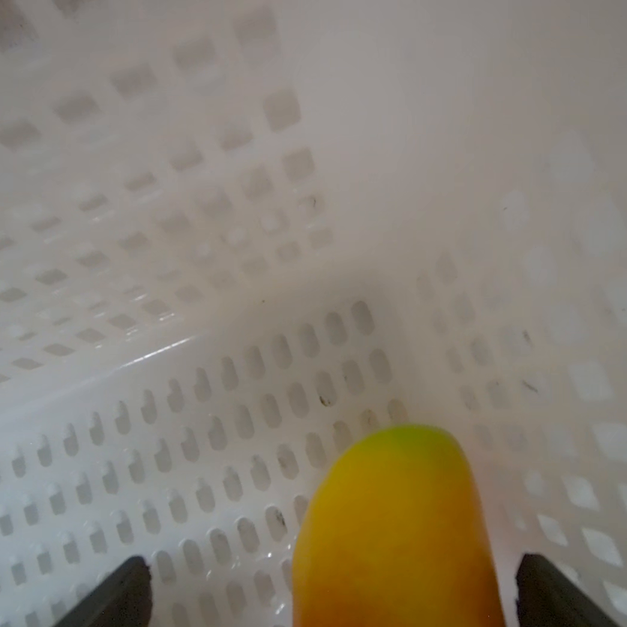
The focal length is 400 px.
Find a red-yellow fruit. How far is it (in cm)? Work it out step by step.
Location: (399, 561)
Opposite edges: (293, 572), (495, 572)
Size in pixels = 495 - 293 = 202 px
Real size: about 4.6 cm
Distance = focal length * real size / size in pixels = 400 * 4.6 / 202 = 9.1 cm
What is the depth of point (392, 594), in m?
0.083
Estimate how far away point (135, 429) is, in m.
0.135
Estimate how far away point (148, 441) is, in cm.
13.5
